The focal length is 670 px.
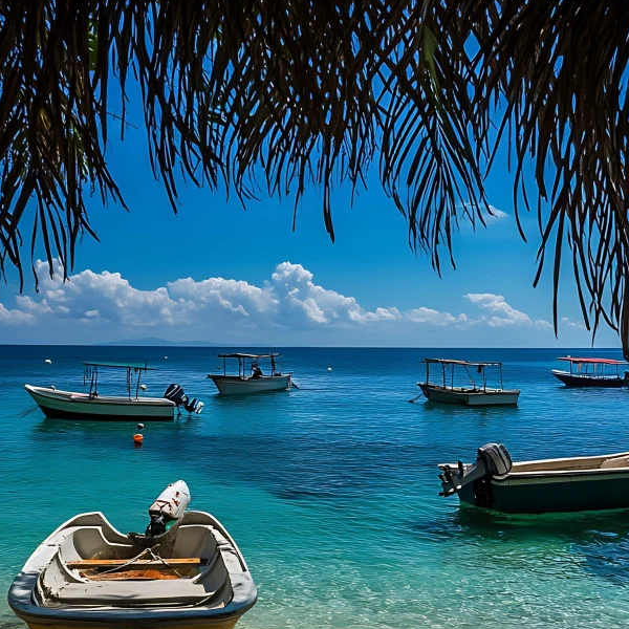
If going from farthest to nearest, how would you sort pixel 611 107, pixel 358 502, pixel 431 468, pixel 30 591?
pixel 431 468 > pixel 358 502 > pixel 30 591 > pixel 611 107

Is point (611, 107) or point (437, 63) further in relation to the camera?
point (437, 63)

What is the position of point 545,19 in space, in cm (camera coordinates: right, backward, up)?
(62, -186, 79)

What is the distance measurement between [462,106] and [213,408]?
40.1m

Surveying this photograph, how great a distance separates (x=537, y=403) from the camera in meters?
48.3

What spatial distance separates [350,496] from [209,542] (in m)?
9.65

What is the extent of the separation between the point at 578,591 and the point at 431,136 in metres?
10.1

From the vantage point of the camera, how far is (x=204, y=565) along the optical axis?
8.21 m

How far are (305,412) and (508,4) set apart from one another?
38543mm

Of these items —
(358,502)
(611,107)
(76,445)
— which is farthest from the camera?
(76,445)

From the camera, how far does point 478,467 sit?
14.5 m

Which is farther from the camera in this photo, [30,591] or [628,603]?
[628,603]

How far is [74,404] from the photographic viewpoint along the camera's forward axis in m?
31.3

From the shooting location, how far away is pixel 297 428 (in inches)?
1283

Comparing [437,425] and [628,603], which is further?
[437,425]

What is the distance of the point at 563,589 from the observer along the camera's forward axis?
34.6ft

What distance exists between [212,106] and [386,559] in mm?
11215

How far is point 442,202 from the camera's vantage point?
8.63ft

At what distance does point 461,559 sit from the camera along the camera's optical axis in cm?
1217

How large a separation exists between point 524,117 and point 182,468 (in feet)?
69.8

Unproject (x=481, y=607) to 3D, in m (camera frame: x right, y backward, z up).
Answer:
(2.49, -9.79, -4.37)

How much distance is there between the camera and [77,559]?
26.7 feet

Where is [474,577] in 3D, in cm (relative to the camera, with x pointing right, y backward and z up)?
(272, -1122, -448)
